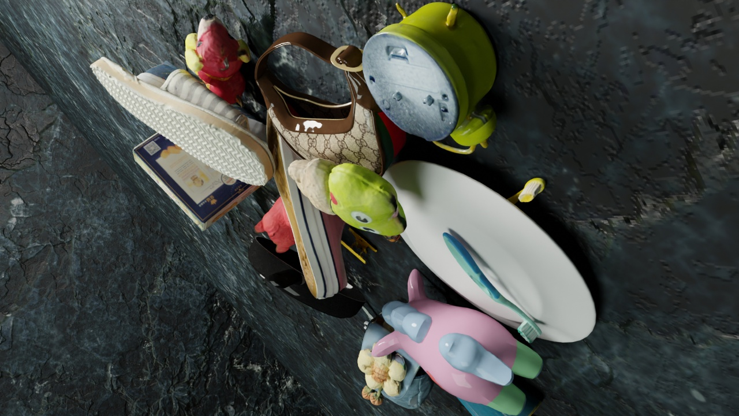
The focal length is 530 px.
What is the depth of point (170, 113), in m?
0.597
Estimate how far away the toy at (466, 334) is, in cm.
58.5
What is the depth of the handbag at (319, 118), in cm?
47.1
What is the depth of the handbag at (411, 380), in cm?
85.5
